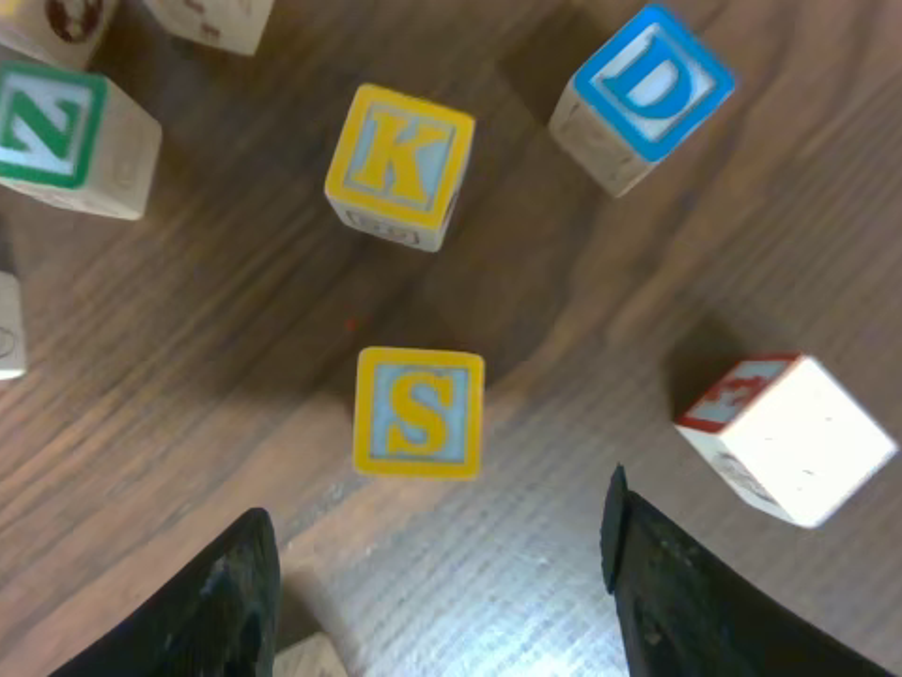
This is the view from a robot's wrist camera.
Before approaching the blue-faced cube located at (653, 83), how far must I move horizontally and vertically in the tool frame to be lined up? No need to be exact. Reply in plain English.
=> The in-plane displacement from the gripper axis to the blue-faced cube located at (653, 83) amounts to 5 centimetres to the right and 7 centimetres up.
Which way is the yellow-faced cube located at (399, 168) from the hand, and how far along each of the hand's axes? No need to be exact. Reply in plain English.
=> The hand-frame displacement from the fingertips to the yellow-faced cube located at (399, 168) is 1 centimetre to the left, 5 centimetres up and 8 centimetres forward.
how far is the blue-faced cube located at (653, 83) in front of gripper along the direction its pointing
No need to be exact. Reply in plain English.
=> Only counting the approach direction, the blue-faced cube located at (653, 83) is forward of the fingertip plane by 9 centimetres.
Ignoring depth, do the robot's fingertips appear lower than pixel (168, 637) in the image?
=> No.
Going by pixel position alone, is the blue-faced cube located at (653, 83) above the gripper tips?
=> Yes.
